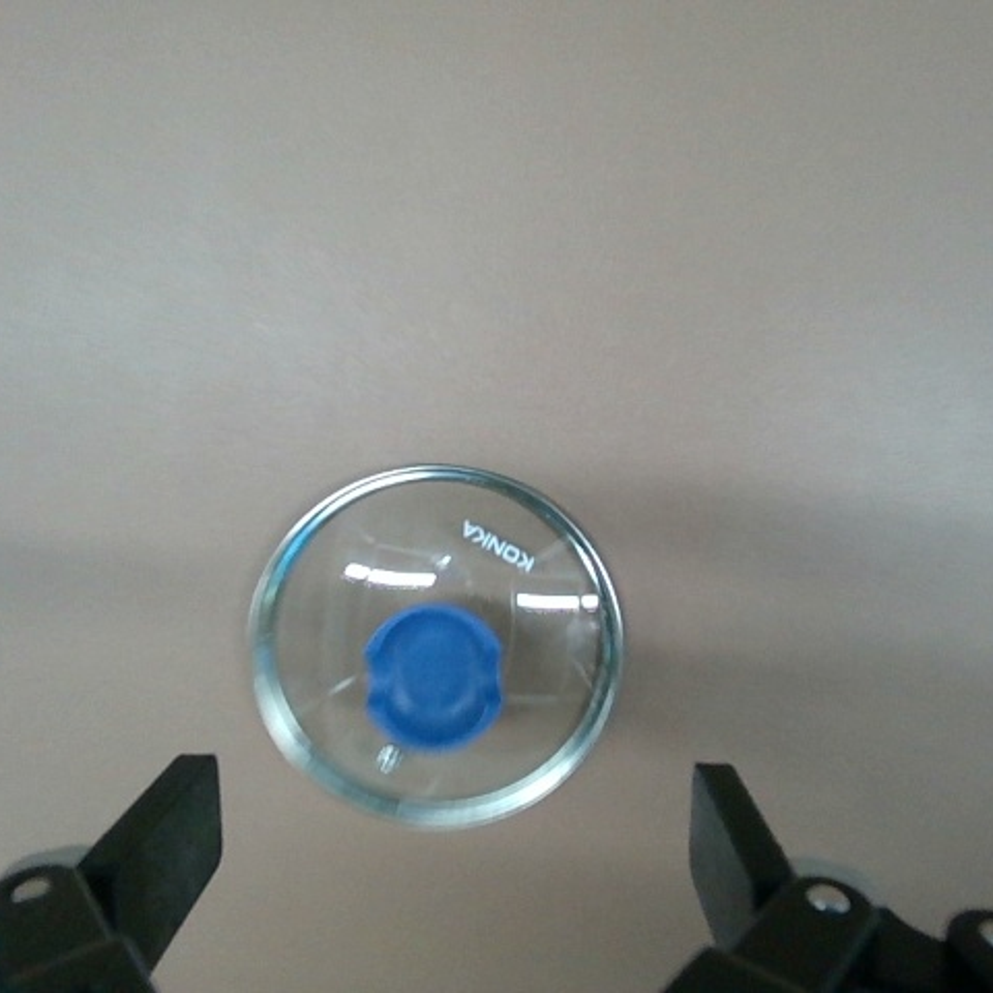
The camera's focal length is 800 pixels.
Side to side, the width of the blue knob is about 52 mm.
